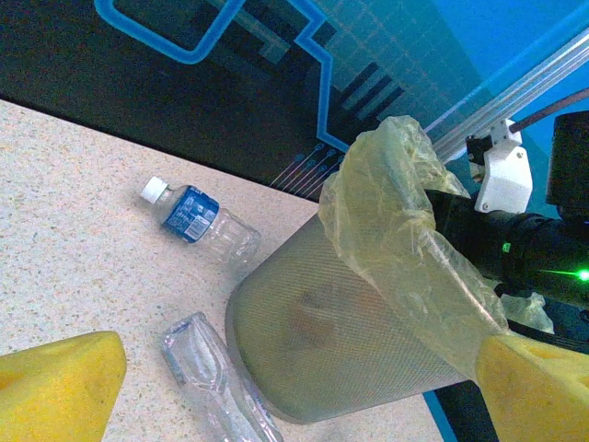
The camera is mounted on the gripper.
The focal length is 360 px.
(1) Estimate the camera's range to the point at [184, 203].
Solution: 17.0 inches
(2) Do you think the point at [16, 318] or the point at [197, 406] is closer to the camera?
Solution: the point at [16, 318]
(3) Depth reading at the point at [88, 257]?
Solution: 14.6 inches
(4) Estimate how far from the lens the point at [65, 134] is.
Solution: 17.2 inches
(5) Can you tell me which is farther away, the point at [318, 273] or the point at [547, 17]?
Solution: the point at [547, 17]
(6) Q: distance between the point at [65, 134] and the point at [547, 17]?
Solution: 29.5 inches
